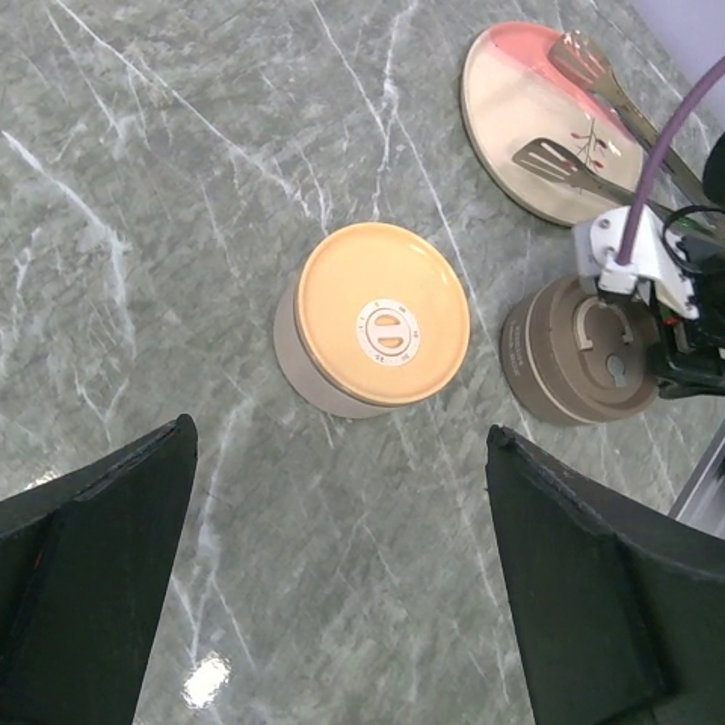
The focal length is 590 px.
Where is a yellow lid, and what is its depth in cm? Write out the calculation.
Position in the image: (381, 301)
Edge pixels: (316, 248), (449, 380)
Span in pixels = sqrt((449 - 316)**2 + (380 - 248)**2) = 187 px
Real span ~ 11.4 cm
Depth = focal length * real span / span in pixels = 590 * 11.4 / 187 = 36.0 cm
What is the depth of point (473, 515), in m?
0.433
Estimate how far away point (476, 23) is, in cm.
55.3
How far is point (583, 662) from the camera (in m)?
0.084
